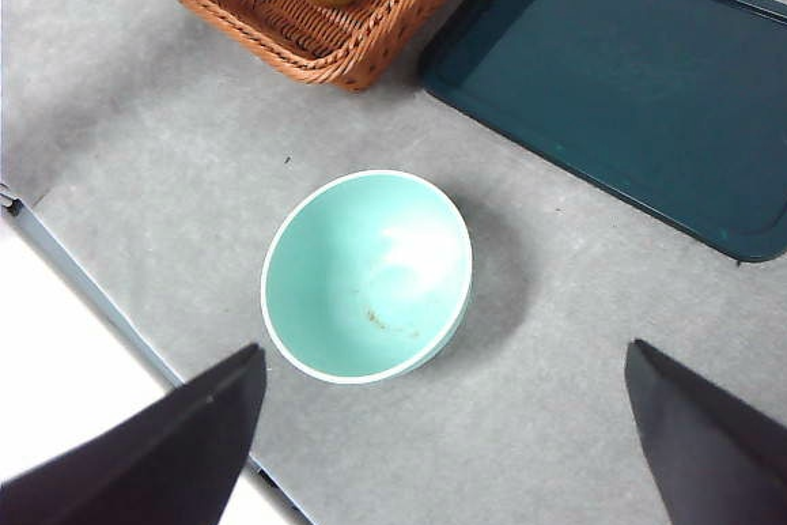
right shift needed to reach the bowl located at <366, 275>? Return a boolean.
false
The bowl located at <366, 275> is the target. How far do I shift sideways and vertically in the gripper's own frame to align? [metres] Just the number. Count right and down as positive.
(-0.051, 0.105)
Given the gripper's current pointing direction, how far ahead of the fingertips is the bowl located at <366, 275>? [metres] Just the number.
0.245
